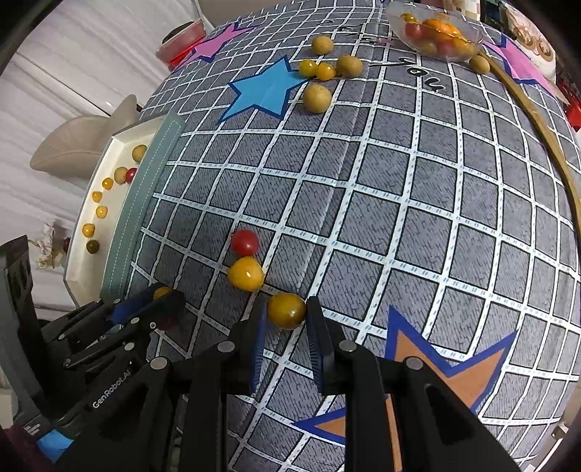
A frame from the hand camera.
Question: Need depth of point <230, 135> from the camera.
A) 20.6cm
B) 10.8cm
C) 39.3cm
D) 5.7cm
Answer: A

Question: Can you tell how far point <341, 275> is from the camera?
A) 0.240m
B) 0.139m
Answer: B

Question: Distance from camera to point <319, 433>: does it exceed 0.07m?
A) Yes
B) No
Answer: A

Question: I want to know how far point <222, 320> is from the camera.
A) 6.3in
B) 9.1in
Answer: A

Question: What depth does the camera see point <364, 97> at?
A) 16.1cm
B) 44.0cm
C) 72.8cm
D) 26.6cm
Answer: A

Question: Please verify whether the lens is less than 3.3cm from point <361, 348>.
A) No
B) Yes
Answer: A

